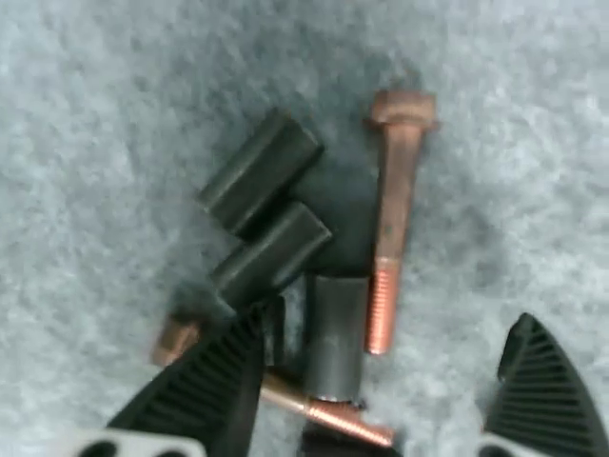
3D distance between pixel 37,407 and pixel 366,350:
10.6 cm
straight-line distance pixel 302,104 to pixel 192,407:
8.4 cm
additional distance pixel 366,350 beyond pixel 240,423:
3.6 cm
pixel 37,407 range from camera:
13.6 cm
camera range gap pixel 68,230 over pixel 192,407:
4.6 cm
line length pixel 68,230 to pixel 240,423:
8.1 cm
